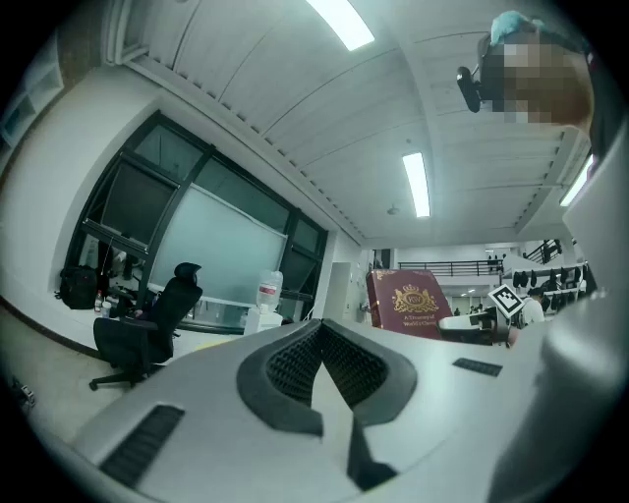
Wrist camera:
Prompt: What is the depth separation between the point at <328, 122> and the point at <322, 161>, the farther of the two (feet)? Answer in JSON.
Response: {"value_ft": 2}

Prompt: Not the pixel distance, the real one: how far is the point at <338, 151> from the point at <322, 161> (feet)? Answer in JSON.
Response: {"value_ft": 1}

Prompt: Depth to the point at <301, 190>, please. In feet, please. Answer in JSON.
Response: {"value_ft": 7}

Prompt: Need the farther of the point at <339, 230> and the point at <338, 151> from the camera. Answer in JSON.
Response: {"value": "point at <339, 230>"}

Prompt: What's the distance between the point at <339, 230> and the point at <328, 122> (feet)? Answer in JSON.
Response: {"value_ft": 7}

Prompt: Has the point at <327, 241> got more than 7.2 feet of space between it and the camera? Answer in JSON.
Response: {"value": true}

Prompt: i need the depth for the point at <209, 331>
In feet, please. Answer in JSON.
Response: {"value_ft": 5}

Prompt: Distance between the point at <301, 190> and the point at <209, 331> please
In feet, please. Answer in JSON.
Response: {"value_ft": 8}

